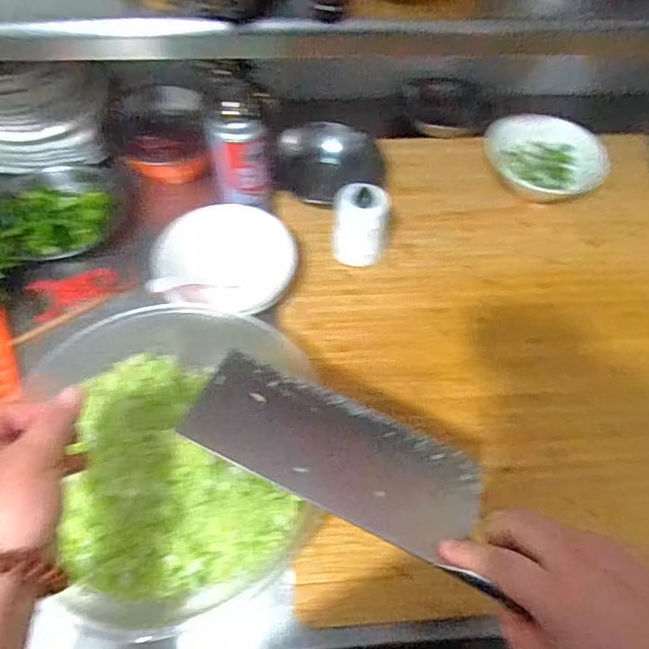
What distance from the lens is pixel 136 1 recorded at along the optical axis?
0.487m

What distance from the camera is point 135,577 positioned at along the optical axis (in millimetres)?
462

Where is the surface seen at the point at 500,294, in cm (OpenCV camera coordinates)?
(22.1, -3.8, 66.4)

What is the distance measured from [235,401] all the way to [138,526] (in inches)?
6.53

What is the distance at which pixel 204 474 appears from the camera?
0.462 metres

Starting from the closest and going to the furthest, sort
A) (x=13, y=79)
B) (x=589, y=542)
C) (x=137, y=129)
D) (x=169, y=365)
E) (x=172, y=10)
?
(x=589, y=542), (x=172, y=10), (x=169, y=365), (x=13, y=79), (x=137, y=129)

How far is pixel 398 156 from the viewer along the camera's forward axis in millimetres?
788

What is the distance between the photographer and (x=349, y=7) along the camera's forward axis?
0.513 metres

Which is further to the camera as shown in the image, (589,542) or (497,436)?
(497,436)

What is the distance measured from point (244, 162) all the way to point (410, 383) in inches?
12.76

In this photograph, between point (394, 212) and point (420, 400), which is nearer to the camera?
point (420, 400)

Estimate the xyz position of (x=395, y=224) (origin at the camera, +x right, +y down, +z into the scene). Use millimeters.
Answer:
(98, -138, 728)

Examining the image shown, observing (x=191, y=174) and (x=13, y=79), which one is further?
(x=191, y=174)

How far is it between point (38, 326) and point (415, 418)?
466 mm

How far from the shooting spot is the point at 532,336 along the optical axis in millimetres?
638

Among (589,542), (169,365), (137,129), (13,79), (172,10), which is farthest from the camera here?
(137,129)

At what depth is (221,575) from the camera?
0.475m

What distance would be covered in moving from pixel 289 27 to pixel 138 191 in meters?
0.356

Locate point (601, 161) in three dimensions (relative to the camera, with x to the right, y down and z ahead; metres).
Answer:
(0.388, -0.228, 0.742)

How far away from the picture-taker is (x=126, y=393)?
53.5 cm

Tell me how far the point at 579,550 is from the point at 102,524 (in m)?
0.381

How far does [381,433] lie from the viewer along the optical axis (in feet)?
1.380

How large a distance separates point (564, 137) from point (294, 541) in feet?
2.104
